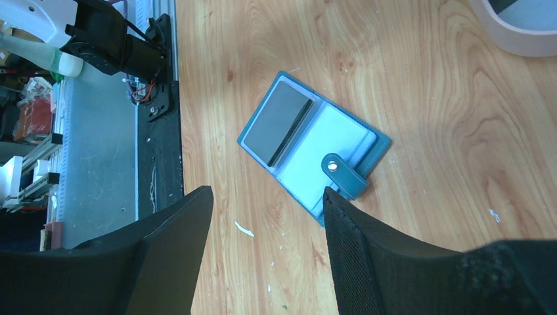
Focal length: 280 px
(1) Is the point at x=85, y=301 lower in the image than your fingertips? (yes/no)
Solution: yes
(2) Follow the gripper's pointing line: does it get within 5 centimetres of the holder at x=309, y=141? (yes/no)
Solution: no
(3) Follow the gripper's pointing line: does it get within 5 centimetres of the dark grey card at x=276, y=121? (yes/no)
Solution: no
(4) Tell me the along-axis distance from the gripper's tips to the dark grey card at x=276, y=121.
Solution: 15.3 centimetres
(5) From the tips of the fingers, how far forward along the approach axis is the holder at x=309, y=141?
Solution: 11.8 centimetres
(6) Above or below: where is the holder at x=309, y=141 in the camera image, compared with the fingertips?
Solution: above
